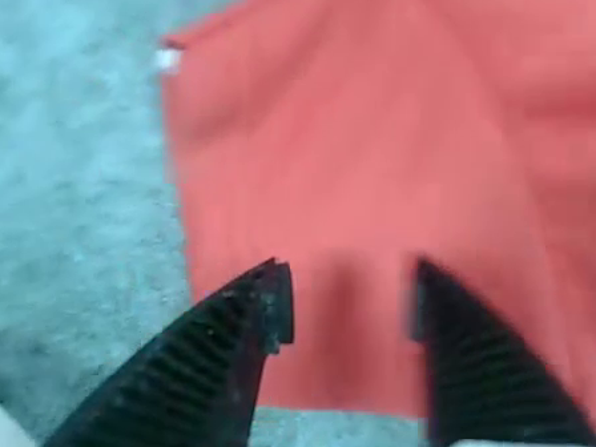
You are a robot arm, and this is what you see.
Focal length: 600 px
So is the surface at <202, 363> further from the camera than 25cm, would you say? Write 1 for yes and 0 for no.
0

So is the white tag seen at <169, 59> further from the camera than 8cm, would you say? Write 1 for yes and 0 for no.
1

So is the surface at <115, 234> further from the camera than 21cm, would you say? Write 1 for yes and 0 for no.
0

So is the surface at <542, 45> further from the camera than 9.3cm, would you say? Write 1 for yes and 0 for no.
1

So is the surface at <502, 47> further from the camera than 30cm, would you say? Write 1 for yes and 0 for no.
0

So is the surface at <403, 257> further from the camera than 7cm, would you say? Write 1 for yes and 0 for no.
1

